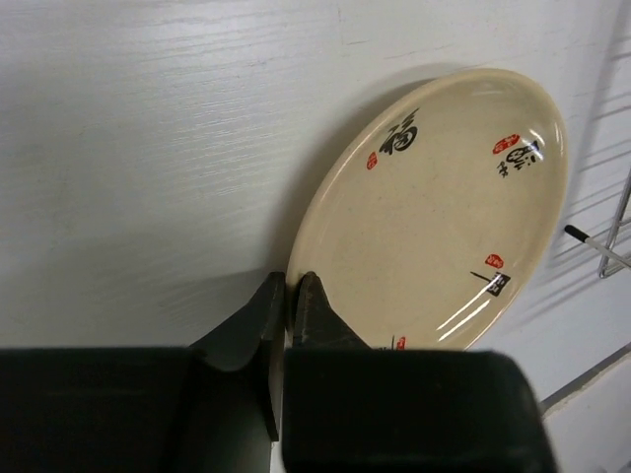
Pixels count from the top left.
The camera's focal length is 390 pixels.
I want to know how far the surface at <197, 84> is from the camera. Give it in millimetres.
Approximately 109 millimetres
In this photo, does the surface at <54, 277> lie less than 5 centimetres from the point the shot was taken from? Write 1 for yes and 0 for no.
0
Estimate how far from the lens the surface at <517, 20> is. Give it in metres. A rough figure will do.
Approximately 0.15 metres
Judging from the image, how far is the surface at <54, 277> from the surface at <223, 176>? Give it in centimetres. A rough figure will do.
Approximately 6 centimetres
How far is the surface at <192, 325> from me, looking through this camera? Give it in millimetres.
Approximately 146 millimetres
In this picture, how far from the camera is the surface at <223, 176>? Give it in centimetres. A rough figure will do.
Approximately 13 centimetres
